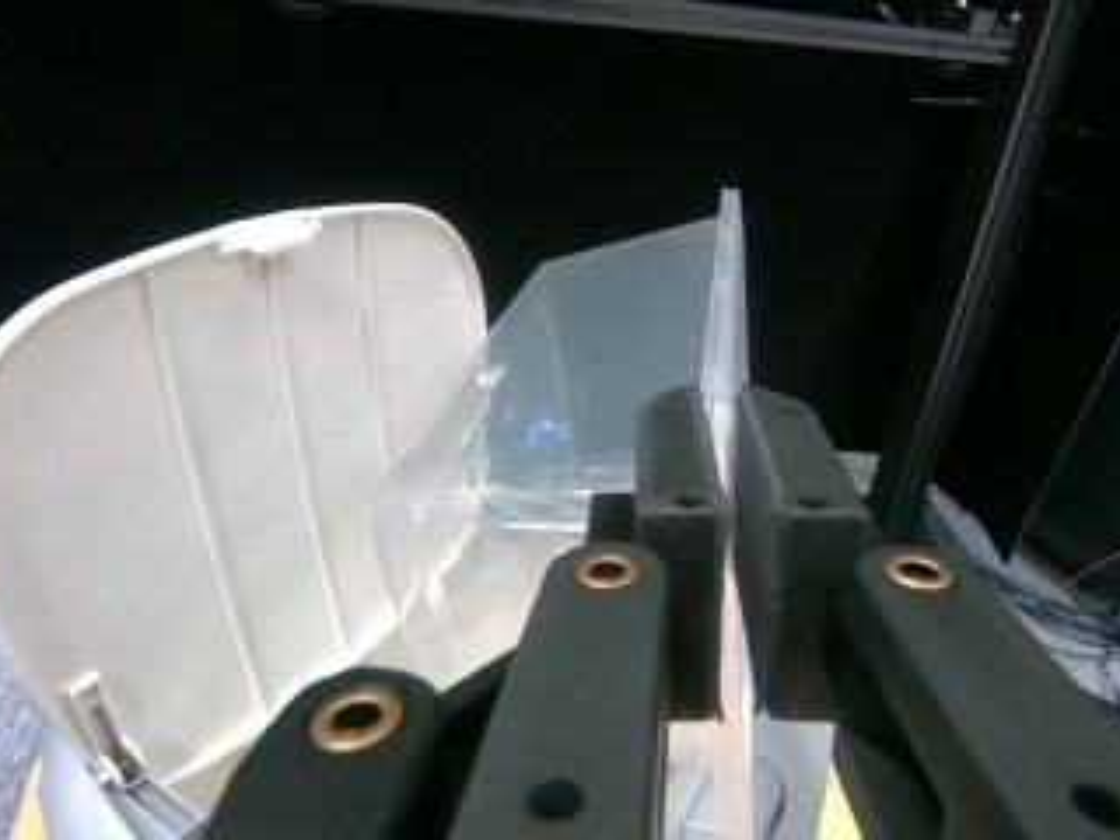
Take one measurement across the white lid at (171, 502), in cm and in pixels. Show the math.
Actual size ≈ 16.8 cm
Endpoints: (12, 656), (453, 231)
Size in the image = √((453 - 12)² + (656 - 231)²) = 612 px
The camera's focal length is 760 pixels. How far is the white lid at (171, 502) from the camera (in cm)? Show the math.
Depth = focal length · actual size / size in the image = 760 · 16.8 / 612 = 20.9 cm
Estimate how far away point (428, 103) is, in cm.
102.5
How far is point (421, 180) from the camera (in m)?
1.073
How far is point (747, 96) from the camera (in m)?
1.170
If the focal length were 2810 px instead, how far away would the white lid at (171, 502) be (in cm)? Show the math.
Depth = focal length · actual size / size in the image = 2810 · 16.8 / 612 = 77.1 cm
